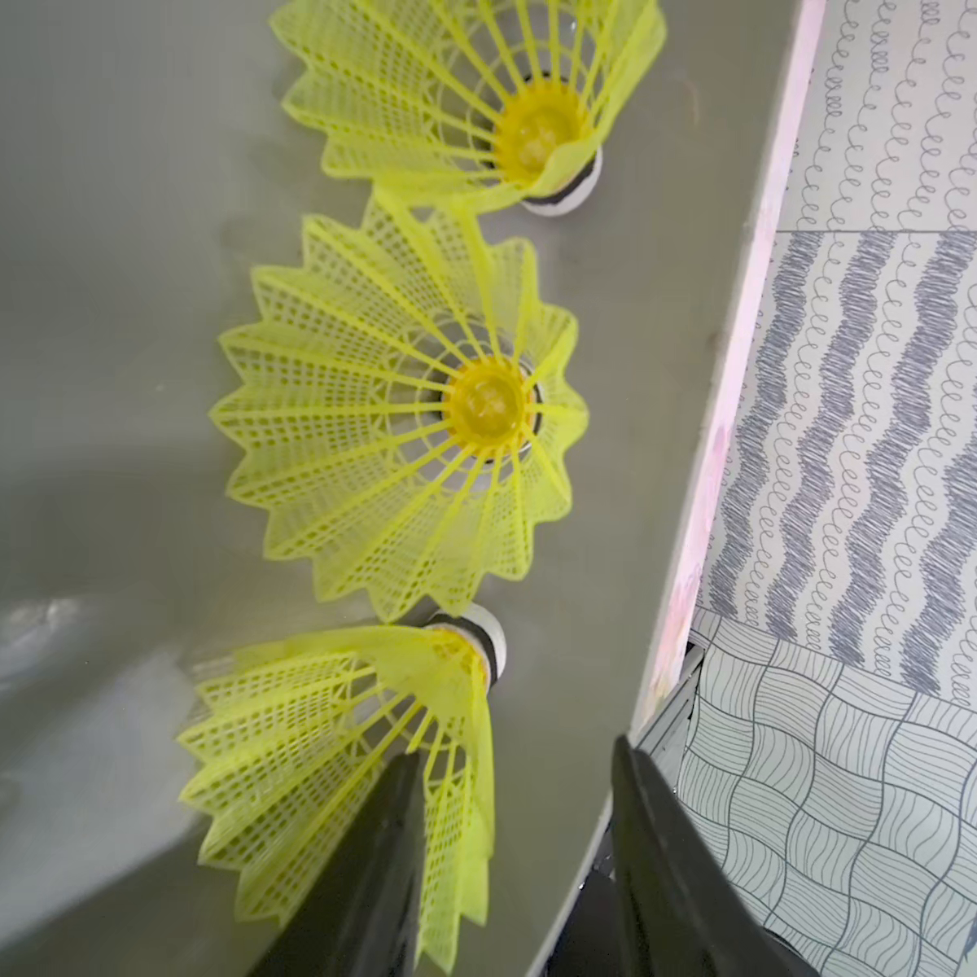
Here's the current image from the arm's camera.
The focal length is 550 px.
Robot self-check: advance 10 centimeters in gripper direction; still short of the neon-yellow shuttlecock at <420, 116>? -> no
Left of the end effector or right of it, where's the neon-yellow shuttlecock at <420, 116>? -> left
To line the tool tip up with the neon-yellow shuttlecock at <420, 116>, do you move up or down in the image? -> up
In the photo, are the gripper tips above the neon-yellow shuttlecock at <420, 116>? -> no
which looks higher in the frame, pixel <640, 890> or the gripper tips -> the gripper tips
